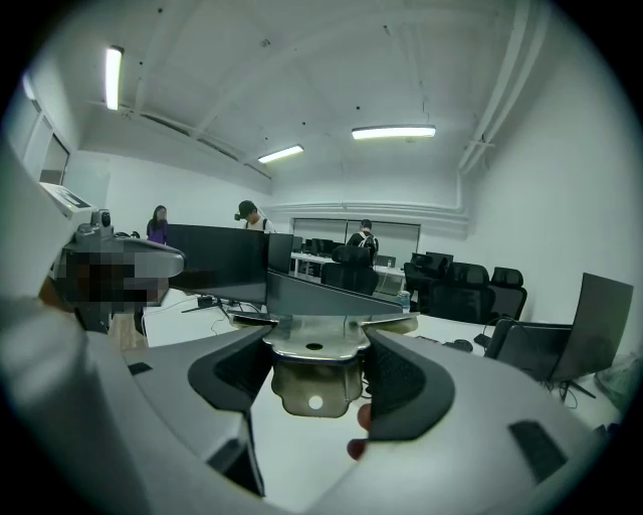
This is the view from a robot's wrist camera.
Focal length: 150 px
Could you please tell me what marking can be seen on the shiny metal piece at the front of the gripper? The shiny metal piece has a small round hole in its lower part and a dark oval spot above it.
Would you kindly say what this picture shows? It shows a wide-angle view, over a grey and black gripper, of a white office with desks, monitors, black chairs and a few people.
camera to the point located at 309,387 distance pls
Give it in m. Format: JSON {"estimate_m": 0.07}
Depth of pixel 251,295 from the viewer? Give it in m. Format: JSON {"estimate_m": 0.70}
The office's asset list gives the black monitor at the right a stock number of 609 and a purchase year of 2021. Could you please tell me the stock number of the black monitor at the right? The stock number of the black monitor at the right is 609.
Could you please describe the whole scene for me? A grey gripper with black pads and a shiny metal piece fills the foreground above a white desk. Beyond it are dark monitors, black office chairs and three people in a white-walled room. Bright strip lights hang from the white ceiling, where pipes and beams are visible.
